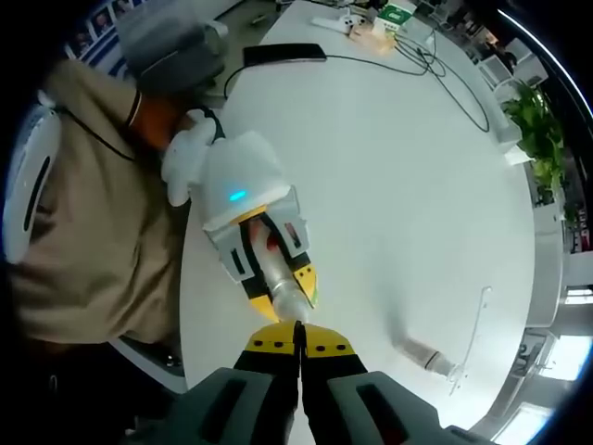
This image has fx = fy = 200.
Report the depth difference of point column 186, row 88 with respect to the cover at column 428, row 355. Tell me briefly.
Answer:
Roughly 424 mm farther from the camera.
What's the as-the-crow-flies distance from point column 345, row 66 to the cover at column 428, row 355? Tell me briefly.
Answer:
It comes to 513 mm.
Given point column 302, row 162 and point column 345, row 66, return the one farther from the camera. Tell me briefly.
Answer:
Point column 345, row 66 is deeper.
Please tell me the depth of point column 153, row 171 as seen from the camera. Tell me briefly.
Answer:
It's about 237 mm away.
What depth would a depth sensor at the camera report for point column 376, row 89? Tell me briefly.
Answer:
Around 298 mm.
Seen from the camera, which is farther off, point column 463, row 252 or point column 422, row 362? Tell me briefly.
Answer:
Point column 463, row 252 is further.
